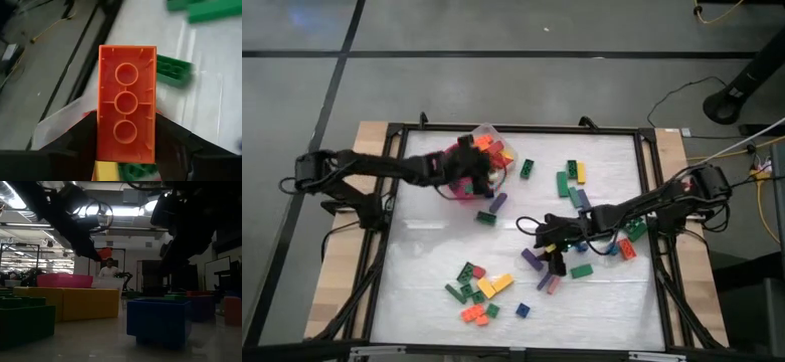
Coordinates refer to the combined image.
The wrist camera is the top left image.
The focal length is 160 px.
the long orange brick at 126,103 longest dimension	6.5 centimetres.
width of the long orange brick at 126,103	3.2 centimetres.
